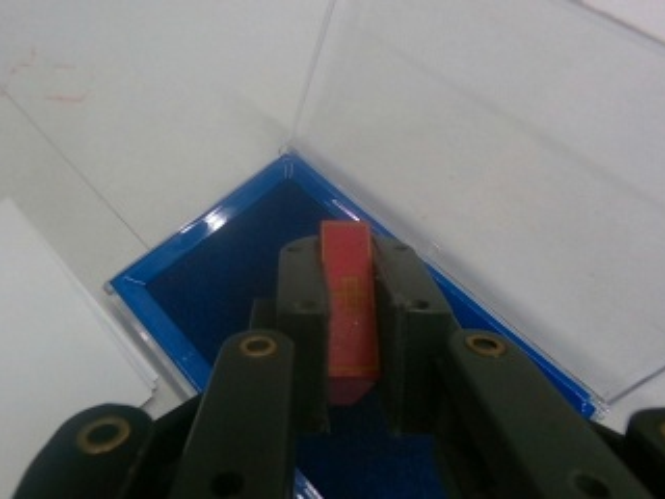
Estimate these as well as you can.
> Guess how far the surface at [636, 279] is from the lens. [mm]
175 mm or so.
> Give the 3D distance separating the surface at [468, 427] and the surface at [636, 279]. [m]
It's about 0.148 m.
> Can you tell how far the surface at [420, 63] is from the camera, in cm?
Roughly 22.8 cm from the viewpoint.
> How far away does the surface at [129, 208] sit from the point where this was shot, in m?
Depth: 0.179 m.
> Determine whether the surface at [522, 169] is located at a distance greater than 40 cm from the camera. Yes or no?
no
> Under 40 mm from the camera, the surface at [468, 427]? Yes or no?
no
